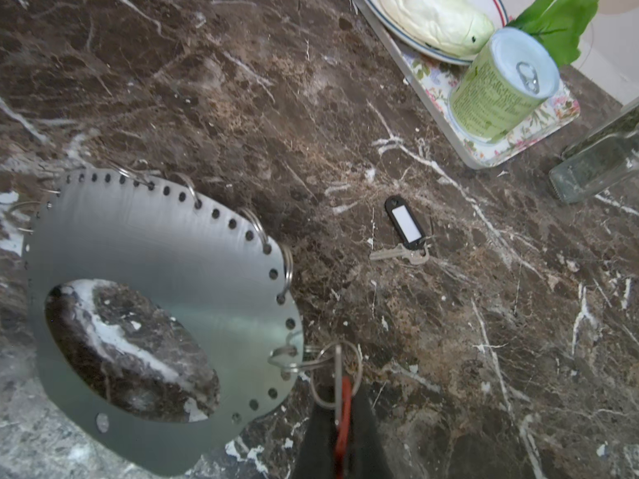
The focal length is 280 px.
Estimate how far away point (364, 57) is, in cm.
28.5
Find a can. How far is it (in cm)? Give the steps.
Pixel: (511, 77)
Opposite edges: (476, 57), (527, 116)
Span in the image = √((527 - 476)² + (116 - 57)²) = 78 px
True span ≈ 6.8 cm
Distance = focal length × true span / span in the image = 280 × 6.8 / 78 = 24.4 cm
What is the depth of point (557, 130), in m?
0.34
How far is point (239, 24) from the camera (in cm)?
25.2
